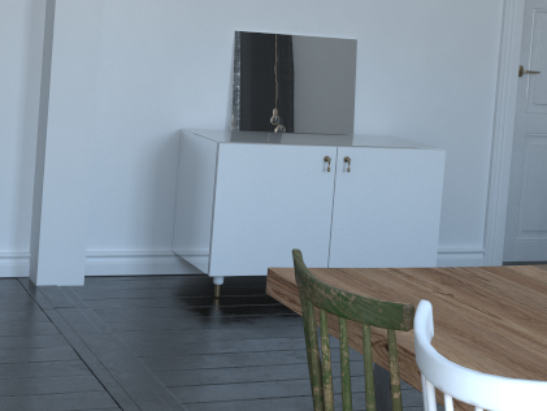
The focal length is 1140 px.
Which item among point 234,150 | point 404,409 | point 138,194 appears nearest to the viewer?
point 404,409

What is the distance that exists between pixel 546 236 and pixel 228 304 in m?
2.35

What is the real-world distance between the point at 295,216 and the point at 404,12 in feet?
4.64

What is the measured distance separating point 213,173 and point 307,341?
116 inches

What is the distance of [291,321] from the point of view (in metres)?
5.09

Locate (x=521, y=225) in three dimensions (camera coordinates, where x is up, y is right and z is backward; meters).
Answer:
(-0.11, 1.44, -6.70)

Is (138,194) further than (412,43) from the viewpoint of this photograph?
No

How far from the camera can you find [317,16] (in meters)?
5.89

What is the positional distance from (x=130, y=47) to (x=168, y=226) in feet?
3.02

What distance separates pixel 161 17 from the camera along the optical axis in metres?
5.56

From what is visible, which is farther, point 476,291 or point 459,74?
point 459,74

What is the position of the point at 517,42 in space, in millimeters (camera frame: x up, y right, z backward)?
(915, 1372, -6372)

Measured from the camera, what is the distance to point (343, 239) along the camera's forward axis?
5539 millimetres

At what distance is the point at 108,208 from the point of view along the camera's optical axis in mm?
5630

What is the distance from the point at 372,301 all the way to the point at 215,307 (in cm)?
320

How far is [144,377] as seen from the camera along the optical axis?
4169 mm

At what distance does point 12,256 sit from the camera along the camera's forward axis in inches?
215

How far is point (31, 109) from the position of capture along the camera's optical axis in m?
5.39

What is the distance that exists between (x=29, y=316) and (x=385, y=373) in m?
2.45

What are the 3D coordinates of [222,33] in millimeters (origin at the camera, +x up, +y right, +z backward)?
(866, -255, -5702)

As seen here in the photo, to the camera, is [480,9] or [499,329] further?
[480,9]

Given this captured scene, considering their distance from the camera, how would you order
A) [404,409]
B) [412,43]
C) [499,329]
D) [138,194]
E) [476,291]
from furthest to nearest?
[412,43]
[138,194]
[404,409]
[476,291]
[499,329]

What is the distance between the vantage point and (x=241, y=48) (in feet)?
18.8
